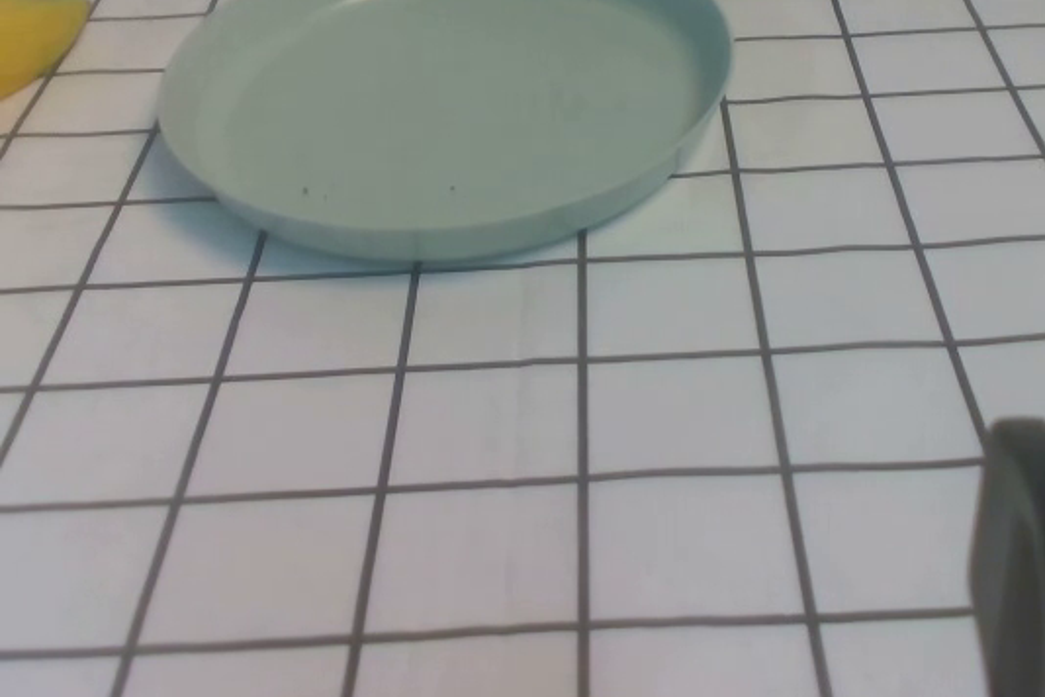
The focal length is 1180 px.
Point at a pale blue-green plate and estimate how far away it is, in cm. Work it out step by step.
Position in the image: (447, 89)
Endpoints: (163, 138), (733, 54)
Span in the image = sqrt((733 - 163)^2 + (138 - 54)^2) = 576 px
Physical span: about 19.2 cm
Depth = focal length * physical span / span in the image = 1180 * 19.2 / 576 = 39.3 cm
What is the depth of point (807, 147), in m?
0.400
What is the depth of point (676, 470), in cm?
29.9
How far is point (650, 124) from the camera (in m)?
0.408
